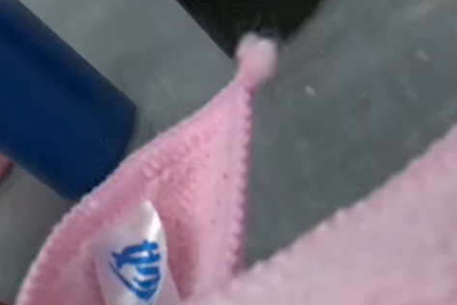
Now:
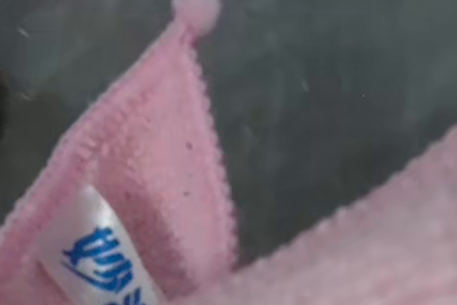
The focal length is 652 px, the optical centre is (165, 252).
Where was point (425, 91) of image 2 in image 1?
out of view
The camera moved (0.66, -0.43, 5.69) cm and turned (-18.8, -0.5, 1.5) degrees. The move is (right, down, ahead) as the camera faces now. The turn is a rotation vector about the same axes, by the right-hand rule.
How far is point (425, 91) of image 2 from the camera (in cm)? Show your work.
Same point in image 1: out of view, so can't triangulate
Depth ≈ 14.0 cm
